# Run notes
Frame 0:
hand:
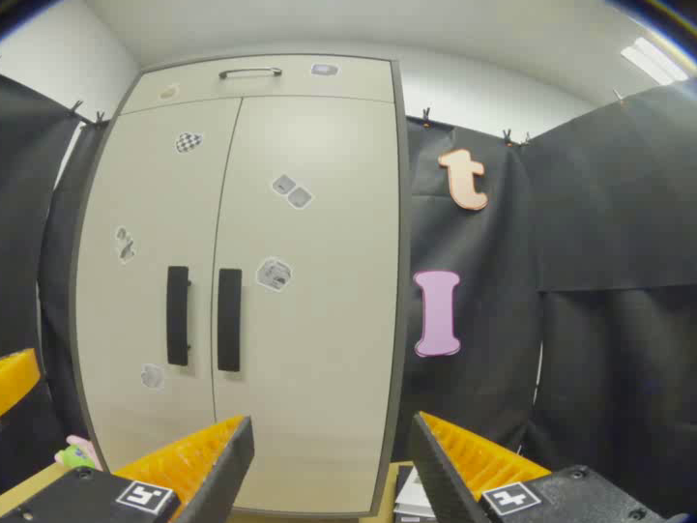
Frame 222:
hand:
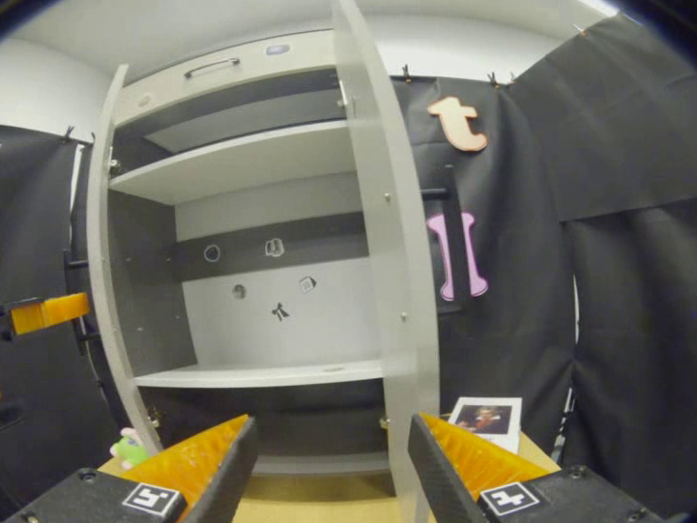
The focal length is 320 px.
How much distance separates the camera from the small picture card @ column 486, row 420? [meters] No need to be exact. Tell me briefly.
0.62 m.
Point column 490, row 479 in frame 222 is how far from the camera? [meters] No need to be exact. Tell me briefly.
Around 0.07 m.
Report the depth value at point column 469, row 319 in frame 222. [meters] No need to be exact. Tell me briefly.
Roughly 0.90 m.
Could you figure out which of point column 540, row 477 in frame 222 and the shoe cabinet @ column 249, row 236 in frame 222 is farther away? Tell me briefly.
The shoe cabinet @ column 249, row 236 in frame 222 is deeper.
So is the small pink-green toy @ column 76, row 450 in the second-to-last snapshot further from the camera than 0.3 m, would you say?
yes
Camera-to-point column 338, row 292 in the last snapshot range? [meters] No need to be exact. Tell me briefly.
Around 0.79 m.
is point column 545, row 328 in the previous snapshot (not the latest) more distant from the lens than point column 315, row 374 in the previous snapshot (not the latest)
yes
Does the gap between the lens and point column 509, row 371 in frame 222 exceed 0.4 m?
yes
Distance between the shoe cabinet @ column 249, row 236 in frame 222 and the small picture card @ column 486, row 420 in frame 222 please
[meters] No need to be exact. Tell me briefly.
The distance is about 0.78 m.
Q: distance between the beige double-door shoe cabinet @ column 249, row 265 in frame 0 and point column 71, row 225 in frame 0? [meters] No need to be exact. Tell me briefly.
Close to 0.90 m.
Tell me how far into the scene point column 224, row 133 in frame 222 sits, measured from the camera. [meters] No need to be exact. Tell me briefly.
0.70 m.
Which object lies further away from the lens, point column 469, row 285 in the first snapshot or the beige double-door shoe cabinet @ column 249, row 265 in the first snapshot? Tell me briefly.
Point column 469, row 285 in the first snapshot is more distant.
